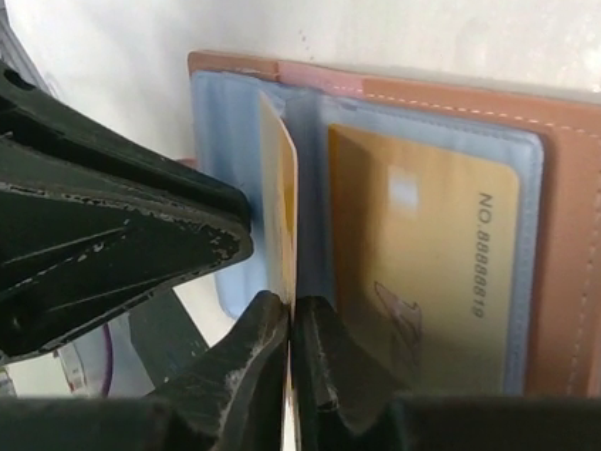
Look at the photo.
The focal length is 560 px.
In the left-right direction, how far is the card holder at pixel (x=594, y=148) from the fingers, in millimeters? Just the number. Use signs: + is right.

47

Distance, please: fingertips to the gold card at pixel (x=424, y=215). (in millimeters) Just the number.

48

